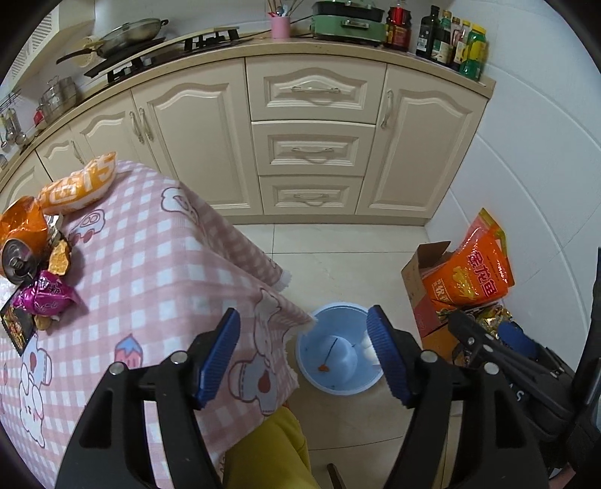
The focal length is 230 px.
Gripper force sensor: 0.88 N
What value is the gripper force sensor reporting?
0.88 N

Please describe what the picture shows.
A kitchen with cream cabinets is seen past black and blue grippers, with wrappers on a pink checked cloth, a blue basin on the floor and a cardboard box holding bright packets.

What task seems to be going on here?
Clearing away wrappers and packaging

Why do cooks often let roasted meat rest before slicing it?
Resting helps the meat hold on to more of its juices when it is cut.

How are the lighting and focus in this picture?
The scene is evenly and fairly brightly lit, and most of it is reasonably sharp, with wide-angle distortion.

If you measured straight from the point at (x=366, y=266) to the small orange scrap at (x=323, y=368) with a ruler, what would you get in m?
Approximately 0.463 meters.

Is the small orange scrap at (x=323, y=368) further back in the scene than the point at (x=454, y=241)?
Nope.

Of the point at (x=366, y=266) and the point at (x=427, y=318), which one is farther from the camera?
The point at (x=366, y=266).

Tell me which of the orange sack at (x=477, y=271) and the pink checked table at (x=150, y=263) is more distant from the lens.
The orange sack.

